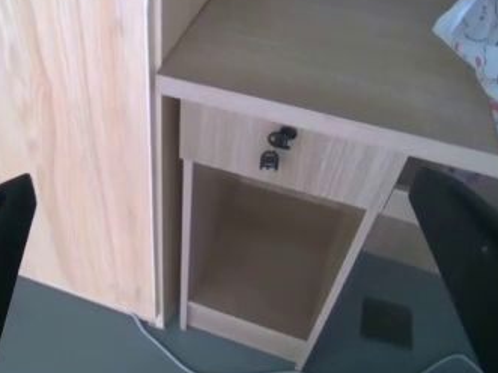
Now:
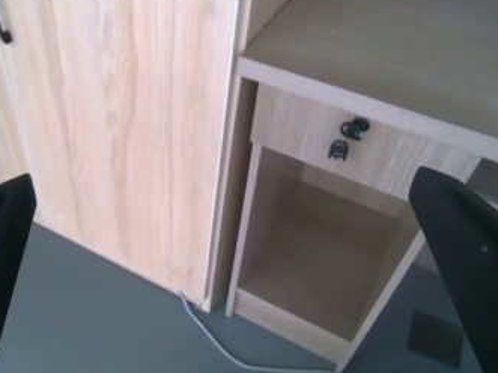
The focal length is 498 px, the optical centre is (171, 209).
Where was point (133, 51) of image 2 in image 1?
[45, 77]
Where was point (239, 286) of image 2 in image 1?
[190, 300]
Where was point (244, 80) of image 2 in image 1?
[165, 98]
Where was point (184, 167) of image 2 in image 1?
[116, 190]
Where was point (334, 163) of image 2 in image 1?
[267, 173]
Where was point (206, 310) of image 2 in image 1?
[160, 327]
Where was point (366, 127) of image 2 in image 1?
[293, 135]
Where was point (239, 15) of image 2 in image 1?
[151, 32]
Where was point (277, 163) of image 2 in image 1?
[210, 175]
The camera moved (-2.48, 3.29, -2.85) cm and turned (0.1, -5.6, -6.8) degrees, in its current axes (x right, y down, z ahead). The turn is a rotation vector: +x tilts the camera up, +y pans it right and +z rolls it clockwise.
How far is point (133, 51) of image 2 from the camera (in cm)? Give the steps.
Same point in image 1: (45, 77)
Lens distortion: small
With the camera's turn undone = (45, 77) rotated by (-0.1, 5.6, 6.8) degrees = (112, 69)
Parallax in x = 112 - 133 = -21 px
Pixels from centre = 112 - 171 = -59 px
Depth = (focal length × move right - pixels from centre × move ahead) / parallax = (498 × (-2.48) - (-59) × (-2.85)) / (-21) = (-1235.04 - 168.15) / (-21) = -1403.19 / (-21) = 66.8 cm
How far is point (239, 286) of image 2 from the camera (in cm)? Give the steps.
Same point in image 1: (190, 300)
Lens distortion: small
With the camera's turn undone = (190, 300) rotated by (-0.1, 5.6, 6.8) degrees = (228, 306)
Parallax in y = 306 - 286 = 20 px
Pixels from centre = 306 - 209 = 97 px
Depth = (focal length × move down - pixels from centre × move ahead) / parallax = (498 × 3.29 - 97 × (-2.85)) / 20 = (1638.42 - (-276.45)) / 20 = 1914.87 / 20 = 95.7 cm
